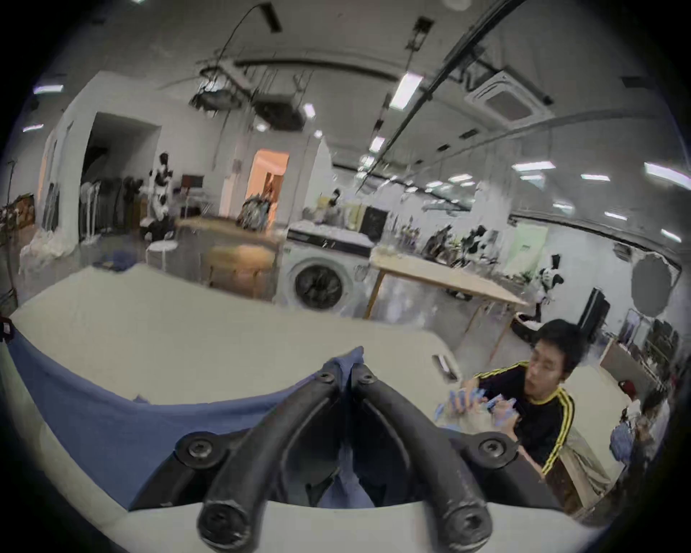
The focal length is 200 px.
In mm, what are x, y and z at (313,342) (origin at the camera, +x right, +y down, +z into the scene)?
(-116, 241, 719)

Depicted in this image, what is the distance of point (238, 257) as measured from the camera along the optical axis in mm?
1676

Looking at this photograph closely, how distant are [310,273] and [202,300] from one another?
779 mm

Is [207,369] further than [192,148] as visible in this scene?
No

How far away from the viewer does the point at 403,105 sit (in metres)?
2.991

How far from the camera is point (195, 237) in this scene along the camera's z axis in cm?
337.7

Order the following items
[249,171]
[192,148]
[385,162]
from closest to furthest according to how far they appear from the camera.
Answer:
[192,148]
[249,171]
[385,162]

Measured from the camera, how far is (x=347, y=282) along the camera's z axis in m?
1.419

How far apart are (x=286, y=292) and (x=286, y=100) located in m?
4.919

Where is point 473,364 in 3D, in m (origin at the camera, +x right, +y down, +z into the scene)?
(1.337, 0.916, 1.749)

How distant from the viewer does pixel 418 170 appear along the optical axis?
7.244 m

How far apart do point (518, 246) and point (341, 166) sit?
673.0 cm

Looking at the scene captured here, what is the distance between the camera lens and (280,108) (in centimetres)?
380.7

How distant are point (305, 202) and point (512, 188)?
6.759 metres

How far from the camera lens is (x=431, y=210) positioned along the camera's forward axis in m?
7.504

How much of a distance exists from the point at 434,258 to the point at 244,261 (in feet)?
19.912

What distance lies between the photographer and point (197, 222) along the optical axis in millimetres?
1351

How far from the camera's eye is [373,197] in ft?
25.099

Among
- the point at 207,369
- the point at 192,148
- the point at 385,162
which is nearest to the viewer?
the point at 207,369

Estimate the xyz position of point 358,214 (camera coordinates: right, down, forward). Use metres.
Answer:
(0.507, -2.458, 7.830)

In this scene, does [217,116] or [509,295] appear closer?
[509,295]

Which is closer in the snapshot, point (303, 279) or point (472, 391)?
point (472, 391)

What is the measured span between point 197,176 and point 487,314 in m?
7.505
